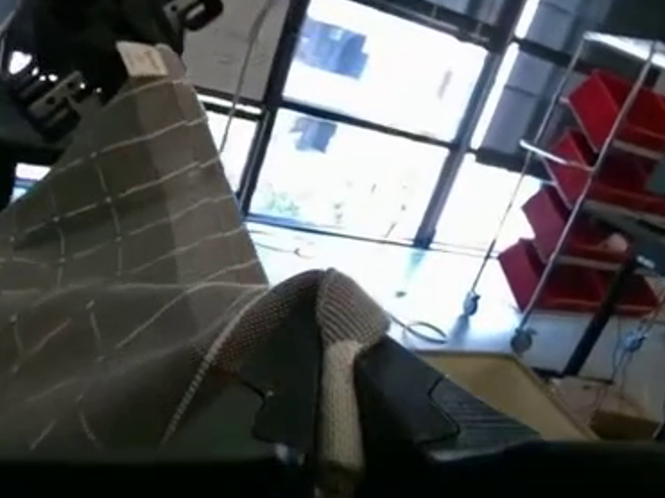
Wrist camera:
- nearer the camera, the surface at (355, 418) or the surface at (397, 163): The surface at (355, 418).
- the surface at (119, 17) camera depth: 0.4 meters.
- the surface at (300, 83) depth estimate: 3.6 meters.
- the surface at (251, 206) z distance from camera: 3.9 meters.
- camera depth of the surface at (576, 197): 3.2 meters.
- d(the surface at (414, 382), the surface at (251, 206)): 3.8 meters.
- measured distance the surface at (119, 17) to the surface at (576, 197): 3.1 meters.
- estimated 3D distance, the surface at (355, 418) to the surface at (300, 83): 3.7 meters.
